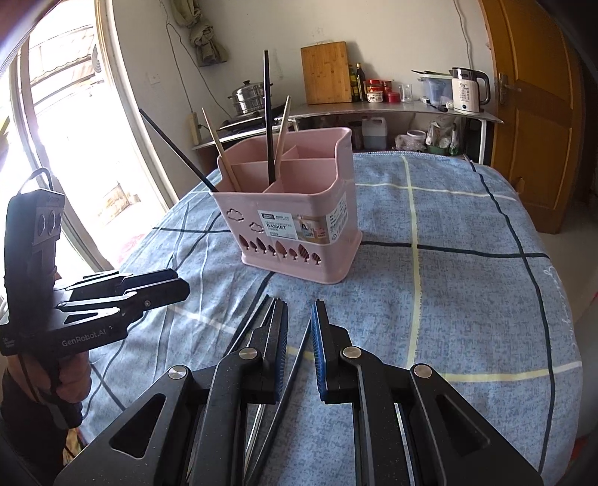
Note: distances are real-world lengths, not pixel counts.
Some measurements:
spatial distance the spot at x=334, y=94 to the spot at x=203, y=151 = 0.970 m
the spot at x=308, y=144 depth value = 0.245 m
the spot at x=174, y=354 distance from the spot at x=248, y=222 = 0.173 m
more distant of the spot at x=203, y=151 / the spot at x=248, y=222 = the spot at x=203, y=151
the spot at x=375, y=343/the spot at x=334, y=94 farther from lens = the spot at x=334, y=94
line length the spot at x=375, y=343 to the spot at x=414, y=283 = 0.079 m
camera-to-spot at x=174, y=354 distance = 0.214 m
